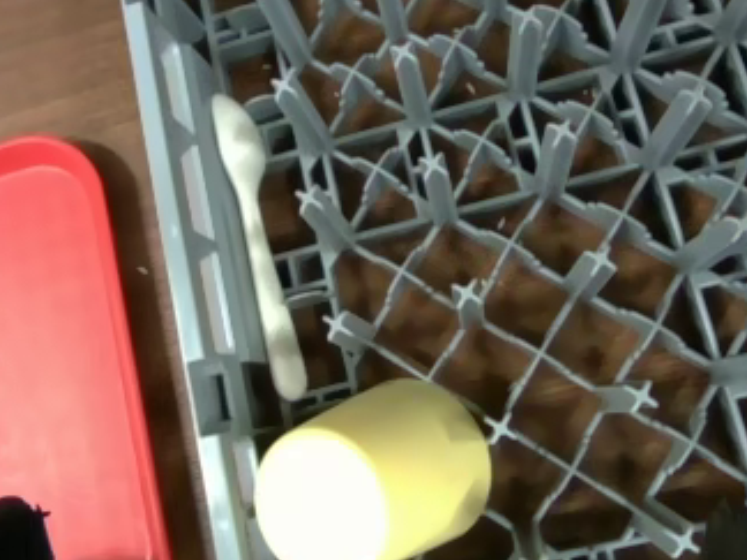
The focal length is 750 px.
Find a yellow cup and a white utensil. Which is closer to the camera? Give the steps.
Yellow cup: at (372, 480), depth: about 26.9 cm
White utensil: at (240, 146), depth: about 37.4 cm
Compare the depths: 26.9 < 37.4
Closer: yellow cup
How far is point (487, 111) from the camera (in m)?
0.39
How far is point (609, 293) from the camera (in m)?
0.37
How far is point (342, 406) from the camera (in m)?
0.31
